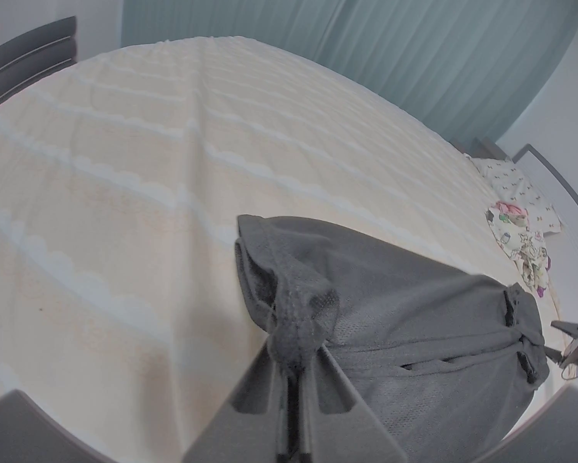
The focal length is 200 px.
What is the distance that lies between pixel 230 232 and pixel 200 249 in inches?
0.93

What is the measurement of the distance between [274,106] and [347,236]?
0.24 meters

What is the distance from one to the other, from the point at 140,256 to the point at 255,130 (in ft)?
0.60

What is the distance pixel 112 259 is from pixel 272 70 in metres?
0.55

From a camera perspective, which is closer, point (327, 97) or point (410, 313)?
point (410, 313)

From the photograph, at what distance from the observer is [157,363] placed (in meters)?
0.07

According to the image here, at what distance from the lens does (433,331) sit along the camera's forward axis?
135 millimetres

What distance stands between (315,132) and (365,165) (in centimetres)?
8.5

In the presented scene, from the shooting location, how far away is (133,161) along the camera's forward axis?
0.439 feet

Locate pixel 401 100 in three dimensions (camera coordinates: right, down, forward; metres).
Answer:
(0.815, -0.955, 1.168)

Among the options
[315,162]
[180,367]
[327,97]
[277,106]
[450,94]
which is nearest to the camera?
[180,367]

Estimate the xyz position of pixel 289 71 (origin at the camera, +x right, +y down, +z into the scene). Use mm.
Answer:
(1, -468, 490)

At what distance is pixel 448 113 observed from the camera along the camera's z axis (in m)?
1.14

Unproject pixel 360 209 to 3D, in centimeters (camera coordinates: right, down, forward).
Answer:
(7.4, -2.3, 19.8)

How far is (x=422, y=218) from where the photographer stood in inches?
9.54

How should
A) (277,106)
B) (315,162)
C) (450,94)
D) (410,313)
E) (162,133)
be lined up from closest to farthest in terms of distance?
(410,313)
(162,133)
(315,162)
(277,106)
(450,94)

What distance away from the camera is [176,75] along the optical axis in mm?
252

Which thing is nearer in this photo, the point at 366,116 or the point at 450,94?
the point at 366,116

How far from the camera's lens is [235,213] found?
14.2 cm

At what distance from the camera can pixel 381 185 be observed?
24.9 cm

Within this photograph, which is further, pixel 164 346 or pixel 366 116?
pixel 366 116

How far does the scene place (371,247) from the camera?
0.514 feet

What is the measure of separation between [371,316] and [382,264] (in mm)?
47
